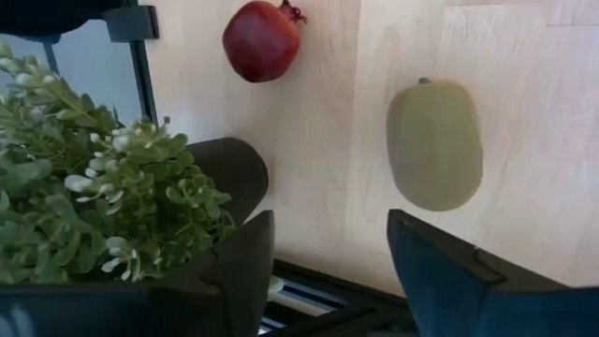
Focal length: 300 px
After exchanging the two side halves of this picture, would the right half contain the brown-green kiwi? no
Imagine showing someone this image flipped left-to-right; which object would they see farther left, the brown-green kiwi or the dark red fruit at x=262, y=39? the brown-green kiwi
